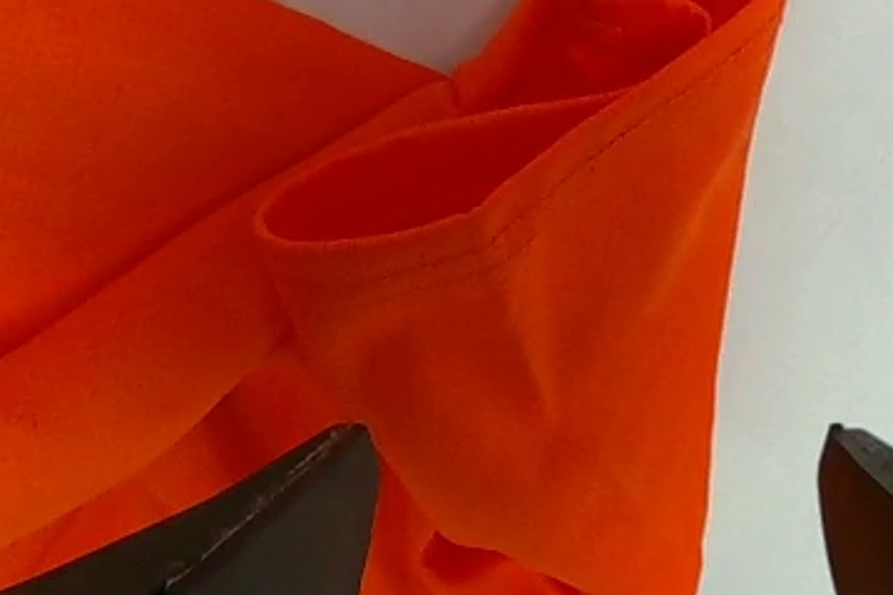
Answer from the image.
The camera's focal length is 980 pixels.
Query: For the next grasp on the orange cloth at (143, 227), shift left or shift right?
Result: Left.
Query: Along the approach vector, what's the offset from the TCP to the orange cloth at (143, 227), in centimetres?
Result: Approx. 4 cm.
